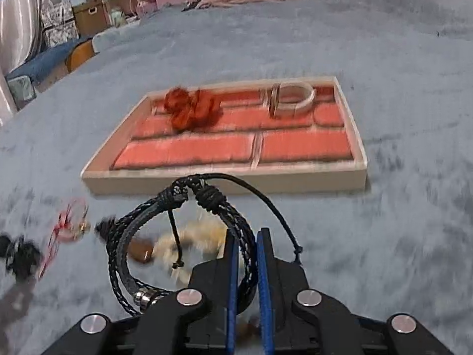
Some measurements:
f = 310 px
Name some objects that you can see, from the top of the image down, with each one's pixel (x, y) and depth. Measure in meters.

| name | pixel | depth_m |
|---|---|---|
| red scrunchie | [189, 111] | 0.460 |
| shallow wooden tray | [348, 175] | 0.293 |
| red string bracelet | [64, 230] | 0.318 |

